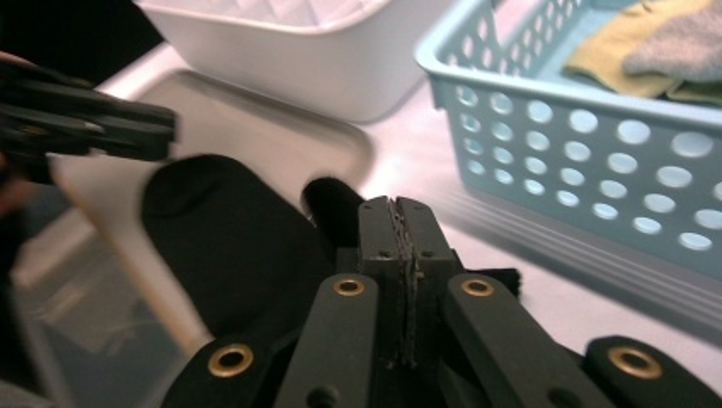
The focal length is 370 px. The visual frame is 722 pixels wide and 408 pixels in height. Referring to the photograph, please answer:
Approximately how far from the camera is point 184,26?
31.7 cm

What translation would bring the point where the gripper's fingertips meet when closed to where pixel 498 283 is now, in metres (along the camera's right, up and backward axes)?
(0.018, -0.009, 0.040)

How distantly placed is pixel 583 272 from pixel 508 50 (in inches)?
4.89

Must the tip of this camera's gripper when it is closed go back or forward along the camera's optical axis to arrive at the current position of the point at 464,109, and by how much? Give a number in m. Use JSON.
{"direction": "forward", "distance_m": 0.047}

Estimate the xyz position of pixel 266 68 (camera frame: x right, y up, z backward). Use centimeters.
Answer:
(-7.1, 10.3, -28.2)

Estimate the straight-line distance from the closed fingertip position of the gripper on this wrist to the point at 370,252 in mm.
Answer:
33

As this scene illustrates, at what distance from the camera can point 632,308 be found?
148 mm

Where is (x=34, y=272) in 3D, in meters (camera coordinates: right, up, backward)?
(-0.245, -0.052, -0.277)

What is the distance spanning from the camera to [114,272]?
0.25 m

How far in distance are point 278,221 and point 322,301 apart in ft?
0.55

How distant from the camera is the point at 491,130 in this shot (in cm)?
15.9

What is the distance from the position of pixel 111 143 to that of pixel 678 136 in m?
0.27

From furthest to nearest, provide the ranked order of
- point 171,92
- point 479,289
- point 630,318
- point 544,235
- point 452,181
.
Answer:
point 171,92 → point 452,181 → point 544,235 → point 630,318 → point 479,289

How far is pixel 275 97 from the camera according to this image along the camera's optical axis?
314mm

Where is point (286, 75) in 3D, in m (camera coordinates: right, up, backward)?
(-0.053, 0.094, -0.269)

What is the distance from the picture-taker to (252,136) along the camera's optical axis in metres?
0.30

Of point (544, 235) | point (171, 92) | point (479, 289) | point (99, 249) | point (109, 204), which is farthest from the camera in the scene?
point (171, 92)

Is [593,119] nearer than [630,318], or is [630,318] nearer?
[593,119]

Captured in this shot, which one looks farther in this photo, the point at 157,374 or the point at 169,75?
the point at 169,75

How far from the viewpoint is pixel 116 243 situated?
26.9 cm

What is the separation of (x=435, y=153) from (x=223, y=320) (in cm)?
15.5

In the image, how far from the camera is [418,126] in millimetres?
251

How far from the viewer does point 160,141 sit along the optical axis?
0.763 feet

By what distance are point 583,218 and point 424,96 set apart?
0.472 ft

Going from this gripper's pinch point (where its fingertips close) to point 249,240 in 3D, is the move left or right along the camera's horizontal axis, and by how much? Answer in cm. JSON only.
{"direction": "left", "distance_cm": 7.6}

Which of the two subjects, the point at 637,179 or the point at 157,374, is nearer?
the point at 637,179
